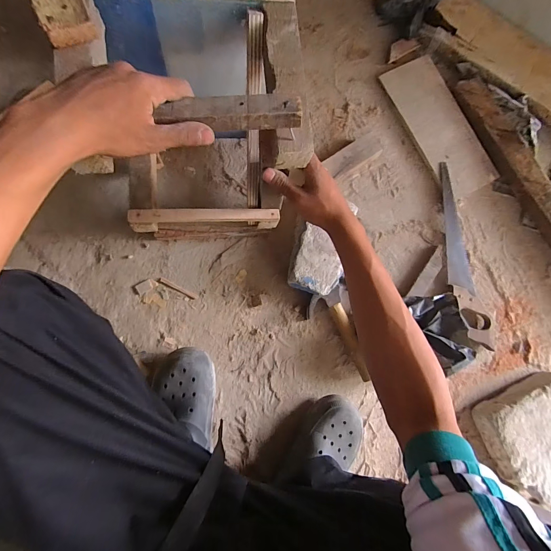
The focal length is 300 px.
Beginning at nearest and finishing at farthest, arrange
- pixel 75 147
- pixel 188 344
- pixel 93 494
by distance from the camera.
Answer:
pixel 75 147 < pixel 93 494 < pixel 188 344

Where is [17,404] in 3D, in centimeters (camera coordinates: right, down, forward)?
(-20.9, 10.4, 24.7)

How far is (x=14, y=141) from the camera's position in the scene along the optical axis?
223mm

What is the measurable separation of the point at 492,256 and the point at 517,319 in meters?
0.153

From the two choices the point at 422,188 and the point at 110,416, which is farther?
the point at 422,188

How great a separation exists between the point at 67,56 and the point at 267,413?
632 millimetres

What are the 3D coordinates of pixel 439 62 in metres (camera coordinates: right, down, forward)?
(0.405, -0.526, 0.751)

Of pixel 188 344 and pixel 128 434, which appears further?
pixel 188 344

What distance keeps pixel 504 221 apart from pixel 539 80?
0.337m

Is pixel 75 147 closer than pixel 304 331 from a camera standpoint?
Yes

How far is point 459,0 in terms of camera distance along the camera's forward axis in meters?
0.758

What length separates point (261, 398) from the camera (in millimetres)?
623

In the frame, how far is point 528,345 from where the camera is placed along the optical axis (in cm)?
69.1

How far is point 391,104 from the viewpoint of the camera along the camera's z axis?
73.7 cm

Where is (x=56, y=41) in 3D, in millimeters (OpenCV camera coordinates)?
(-230, -246, 320)

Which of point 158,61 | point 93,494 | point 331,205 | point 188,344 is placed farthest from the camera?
point 188,344

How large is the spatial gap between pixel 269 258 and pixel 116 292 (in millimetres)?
323

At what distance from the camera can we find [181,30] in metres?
0.401

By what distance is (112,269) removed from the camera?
63.3cm

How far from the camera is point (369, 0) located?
786mm

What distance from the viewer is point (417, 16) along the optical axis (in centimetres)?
73.0

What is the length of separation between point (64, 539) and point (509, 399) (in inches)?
29.56

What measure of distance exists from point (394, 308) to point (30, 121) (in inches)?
15.17
